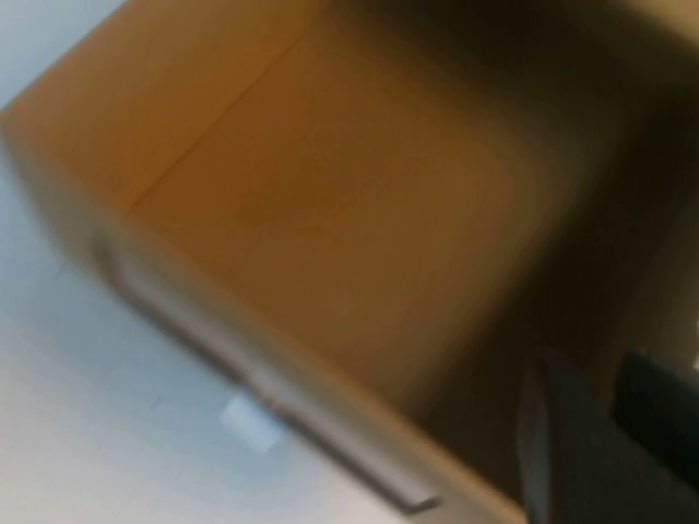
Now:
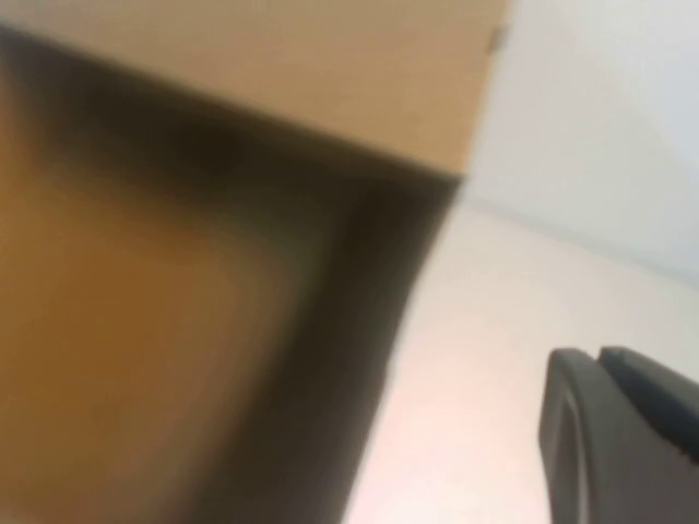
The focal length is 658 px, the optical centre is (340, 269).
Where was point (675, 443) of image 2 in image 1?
on the gripper
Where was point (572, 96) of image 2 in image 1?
out of view
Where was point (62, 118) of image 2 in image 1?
out of view
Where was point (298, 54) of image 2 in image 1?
out of view
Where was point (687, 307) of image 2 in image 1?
out of view
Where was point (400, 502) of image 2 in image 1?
hidden
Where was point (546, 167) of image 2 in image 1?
out of view
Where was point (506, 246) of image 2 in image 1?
out of view
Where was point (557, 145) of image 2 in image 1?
out of view
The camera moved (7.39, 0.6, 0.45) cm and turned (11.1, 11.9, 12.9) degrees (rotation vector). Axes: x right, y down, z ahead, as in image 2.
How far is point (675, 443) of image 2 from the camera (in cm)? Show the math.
Same point in image 1: it moves with the camera, so can't triangulate
Depth ≈ 8.4 cm
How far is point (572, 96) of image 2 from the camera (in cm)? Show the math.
Same point in image 1: out of view, so can't triangulate
Depth ≈ 68.8 cm
